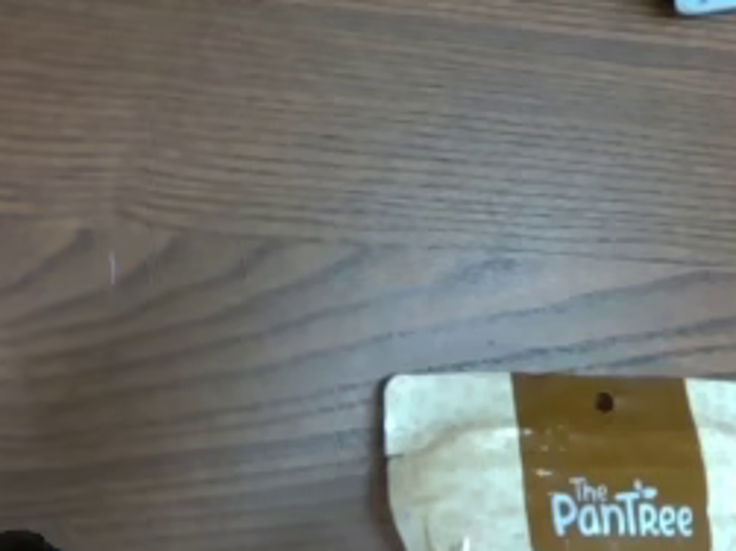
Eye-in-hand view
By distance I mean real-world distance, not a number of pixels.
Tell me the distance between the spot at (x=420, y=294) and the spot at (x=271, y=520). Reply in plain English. From the spot at (x=420, y=294) to the spot at (x=271, y=520) it is 92 mm.
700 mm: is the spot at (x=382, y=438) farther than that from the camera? no
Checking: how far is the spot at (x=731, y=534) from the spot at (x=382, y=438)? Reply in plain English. The spot at (x=382, y=438) lies at a distance from the spot at (x=731, y=534) of about 127 mm.
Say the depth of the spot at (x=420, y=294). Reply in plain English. The distance between the lens and the spot at (x=420, y=294) is 348 mm.
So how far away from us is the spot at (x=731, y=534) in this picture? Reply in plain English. In camera coordinates, the spot at (x=731, y=534) has a depth of 320 mm.
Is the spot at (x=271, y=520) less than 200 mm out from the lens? no
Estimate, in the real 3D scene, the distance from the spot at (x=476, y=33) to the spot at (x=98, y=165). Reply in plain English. Between the spot at (x=476, y=33) and the spot at (x=98, y=165), the distance is 146 mm.
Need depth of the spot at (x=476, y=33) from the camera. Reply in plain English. The range from the camera to the spot at (x=476, y=33) is 365 mm.
